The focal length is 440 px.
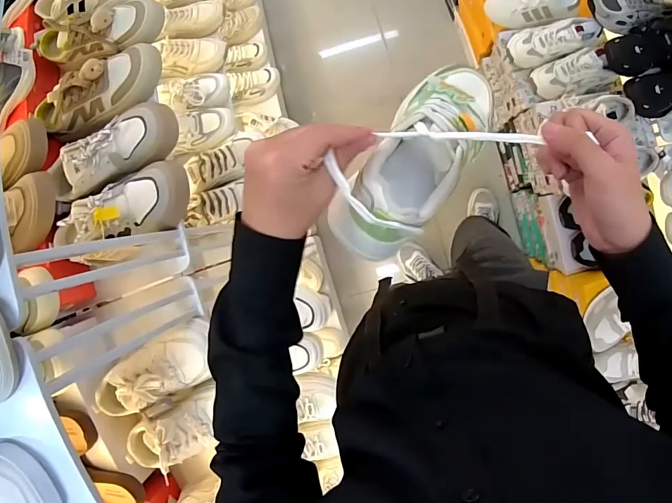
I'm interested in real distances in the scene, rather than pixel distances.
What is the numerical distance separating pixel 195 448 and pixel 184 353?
0.14 meters

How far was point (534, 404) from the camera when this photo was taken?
0.28 meters

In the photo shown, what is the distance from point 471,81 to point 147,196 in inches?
16.99

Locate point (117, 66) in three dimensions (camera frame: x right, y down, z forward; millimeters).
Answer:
(-330, -273, 542)

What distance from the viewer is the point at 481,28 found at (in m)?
1.05

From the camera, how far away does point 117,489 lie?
53.1 cm

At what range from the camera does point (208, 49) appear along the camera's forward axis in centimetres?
86.3

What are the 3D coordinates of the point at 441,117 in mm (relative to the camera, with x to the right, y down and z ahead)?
(86, -116, 351)

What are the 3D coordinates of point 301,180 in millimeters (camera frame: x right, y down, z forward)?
(-25, -51, 310)

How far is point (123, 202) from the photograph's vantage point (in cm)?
55.4

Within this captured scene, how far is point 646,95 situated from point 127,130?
955mm

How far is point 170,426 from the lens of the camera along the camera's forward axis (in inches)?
21.71

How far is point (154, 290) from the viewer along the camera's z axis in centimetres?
62.6

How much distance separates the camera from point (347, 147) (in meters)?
0.33

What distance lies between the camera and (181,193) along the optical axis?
1.907 ft
